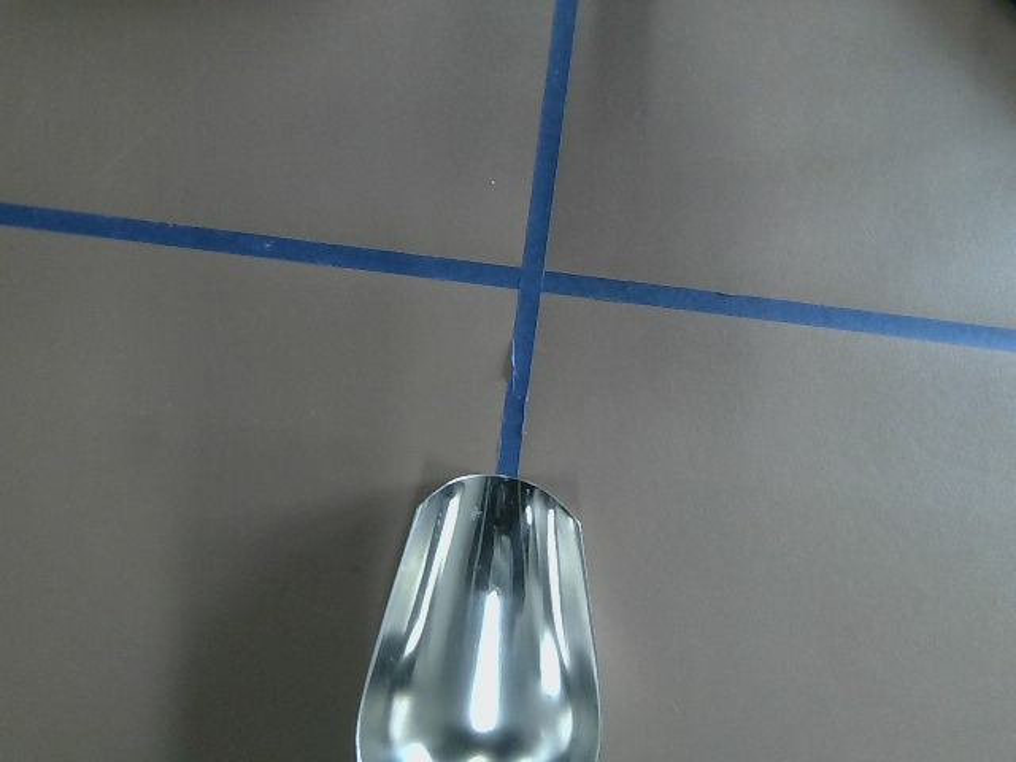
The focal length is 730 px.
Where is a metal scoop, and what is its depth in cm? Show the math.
Pixel: (510, 634)
Edges: (383, 619), (589, 619)
Apparent size = 589 − 383 = 206 px
Actual size ≈ 8.8 cm
Depth = focal length × actual size ÷ apparent size = 730 × 8.8 ÷ 206 = 31.2 cm
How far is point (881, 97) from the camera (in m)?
0.34
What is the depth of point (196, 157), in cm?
32.5
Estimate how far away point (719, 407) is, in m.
0.34
